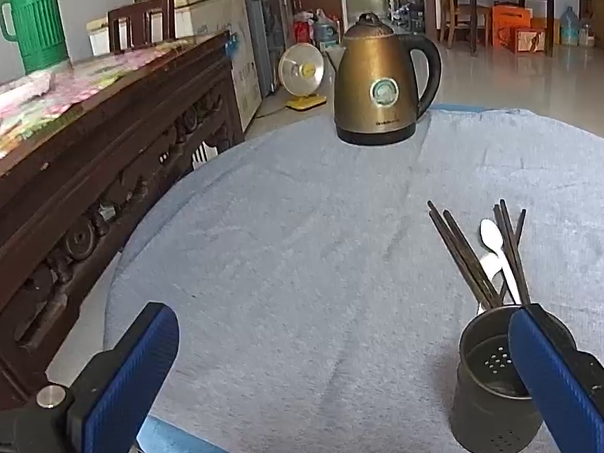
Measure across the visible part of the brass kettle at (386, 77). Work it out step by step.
Physical size ≈ 21.0 cm
Endpoints: (370, 145), (397, 35)
Size in the image = √((397 - 370)² + (145 - 35)²) = 113 px
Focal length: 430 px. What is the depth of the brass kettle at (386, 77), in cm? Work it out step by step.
Depth = focal length · physical size / size in the image = 430 · 21.0 / 113 = 79.9 cm
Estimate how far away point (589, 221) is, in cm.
51.1
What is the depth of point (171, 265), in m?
0.523
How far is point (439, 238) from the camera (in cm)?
52.6
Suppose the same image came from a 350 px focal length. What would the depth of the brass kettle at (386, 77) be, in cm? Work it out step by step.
Depth = focal length · physical size / size in the image = 350 · 21.0 / 113 = 65.0 cm
